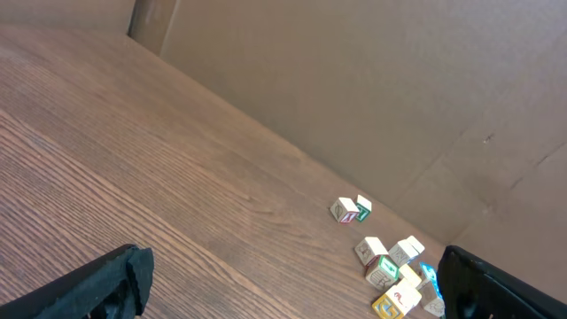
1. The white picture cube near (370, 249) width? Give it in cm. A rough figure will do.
It's about 4 centimeters across.
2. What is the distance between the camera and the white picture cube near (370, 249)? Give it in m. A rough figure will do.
0.41 meters or so.
